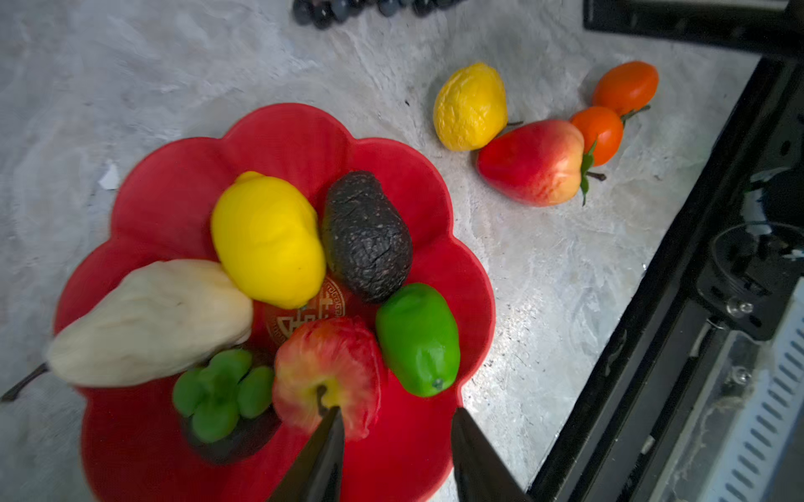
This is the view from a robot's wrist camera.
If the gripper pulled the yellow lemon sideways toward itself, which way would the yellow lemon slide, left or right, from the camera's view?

right

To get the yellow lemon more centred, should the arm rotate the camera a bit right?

no

